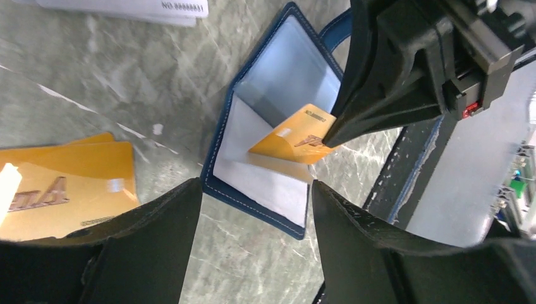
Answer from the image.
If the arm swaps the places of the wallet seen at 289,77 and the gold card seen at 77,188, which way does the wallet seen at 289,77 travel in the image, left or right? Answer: Left.
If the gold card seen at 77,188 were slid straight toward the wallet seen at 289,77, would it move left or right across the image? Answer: Right.
